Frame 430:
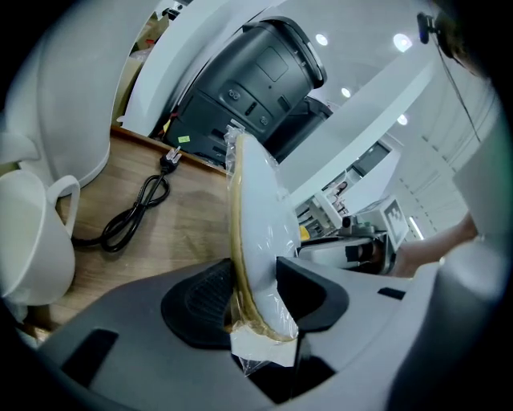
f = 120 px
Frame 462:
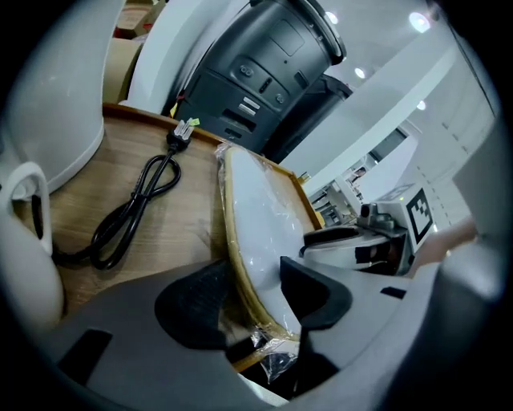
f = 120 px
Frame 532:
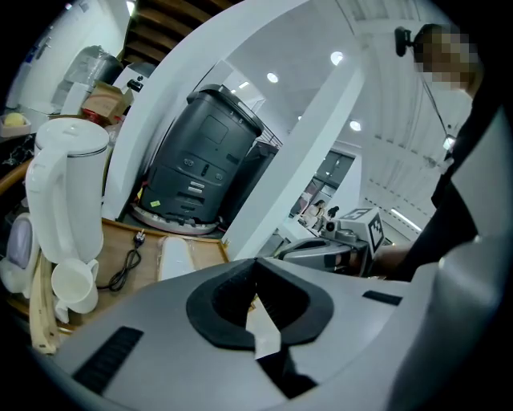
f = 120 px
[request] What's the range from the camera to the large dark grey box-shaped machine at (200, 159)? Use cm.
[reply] 69.5
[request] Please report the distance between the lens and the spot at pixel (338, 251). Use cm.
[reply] 13.7
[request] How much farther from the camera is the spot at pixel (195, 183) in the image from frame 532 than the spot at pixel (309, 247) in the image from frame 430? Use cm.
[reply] 61.1
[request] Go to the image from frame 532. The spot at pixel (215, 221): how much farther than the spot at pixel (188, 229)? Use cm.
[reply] 31.3
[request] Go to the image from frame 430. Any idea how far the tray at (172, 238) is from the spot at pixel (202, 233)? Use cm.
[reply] 4.6
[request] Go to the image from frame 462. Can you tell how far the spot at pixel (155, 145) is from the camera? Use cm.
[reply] 12.3
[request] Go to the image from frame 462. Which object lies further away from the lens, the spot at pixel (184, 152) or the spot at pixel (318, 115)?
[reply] spot at pixel (318, 115)
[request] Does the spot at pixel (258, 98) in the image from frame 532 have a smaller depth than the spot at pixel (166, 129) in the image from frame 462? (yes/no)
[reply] no
